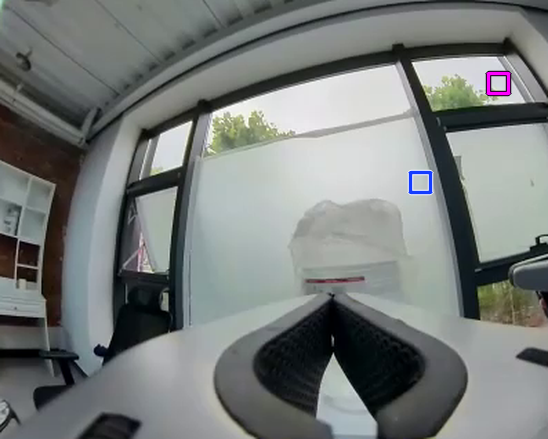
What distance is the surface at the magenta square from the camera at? Close to 674mm.
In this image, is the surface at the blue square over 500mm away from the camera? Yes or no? Yes
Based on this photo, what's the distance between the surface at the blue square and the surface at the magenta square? About 990mm.
